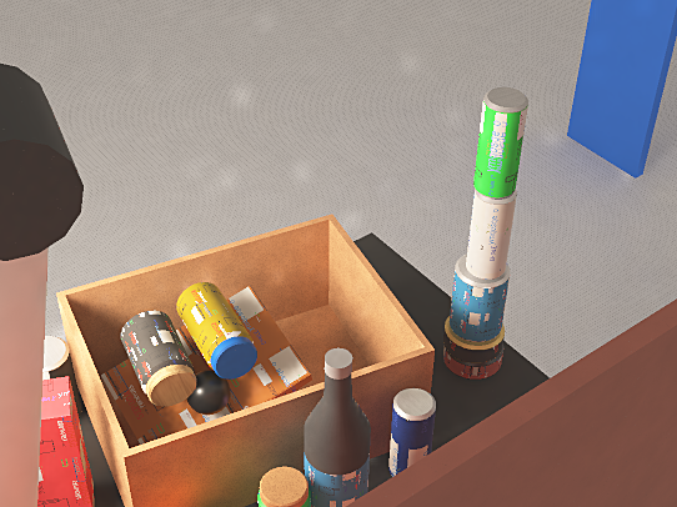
The z-distance from the camera to the bottle located at 336,442 is 1.18 m.
The z-distance from the camera to pixel 484,206 is 1.34 m.
The z-distance from the camera to the jar located at 216,330 is 1.33 m.
The z-distance from the camera to the ball located at 209,393 is 1.33 m.
The z-distance from the camera to the can located at 500,141 is 1.27 m.
The z-distance from the camera to pixel 76,180 is 0.79 m.
Of pixel 109,274 and pixel 381,453, the more distant from the viewpoint is pixel 109,274.
Measured point to point, the jar located at 216,330 and the ball located at 209,393 are 0.08 m apart.
